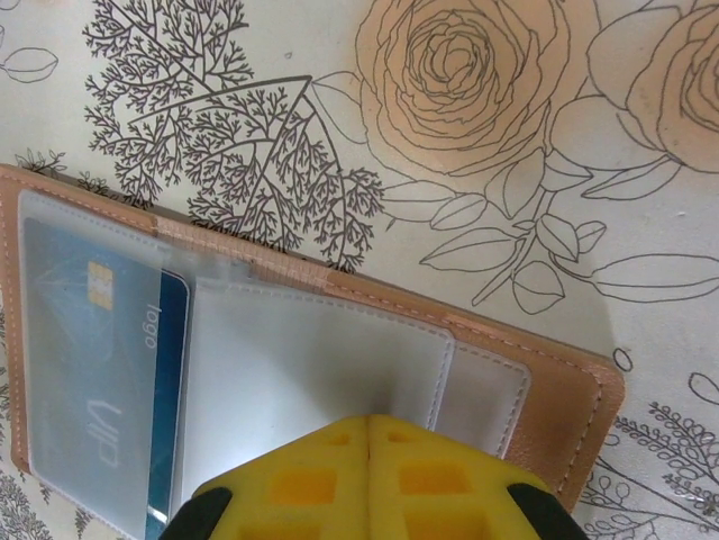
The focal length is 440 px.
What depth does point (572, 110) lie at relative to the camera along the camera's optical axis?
0.232 ft

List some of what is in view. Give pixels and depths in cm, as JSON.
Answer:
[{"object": "card holder", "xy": [572, 394], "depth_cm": 8.0}]

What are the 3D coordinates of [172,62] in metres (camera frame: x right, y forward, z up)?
(-0.042, 0.097, 0.046)

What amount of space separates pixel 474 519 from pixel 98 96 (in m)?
0.12

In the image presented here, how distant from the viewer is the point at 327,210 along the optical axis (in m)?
0.09

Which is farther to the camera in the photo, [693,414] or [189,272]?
[189,272]

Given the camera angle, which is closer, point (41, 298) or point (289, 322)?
point (289, 322)

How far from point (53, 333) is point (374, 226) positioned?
10.5cm

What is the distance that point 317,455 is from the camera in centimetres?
7.3

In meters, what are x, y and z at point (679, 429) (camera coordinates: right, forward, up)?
(0.055, 0.076, -0.028)

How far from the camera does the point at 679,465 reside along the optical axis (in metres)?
0.08

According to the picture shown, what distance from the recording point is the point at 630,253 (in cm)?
7.2

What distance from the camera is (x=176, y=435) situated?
0.381ft

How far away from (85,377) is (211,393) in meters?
0.05

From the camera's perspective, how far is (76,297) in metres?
0.12

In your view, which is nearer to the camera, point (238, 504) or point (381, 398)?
point (238, 504)

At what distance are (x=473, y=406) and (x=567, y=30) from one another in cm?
6.8

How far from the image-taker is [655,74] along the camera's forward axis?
0.216 feet
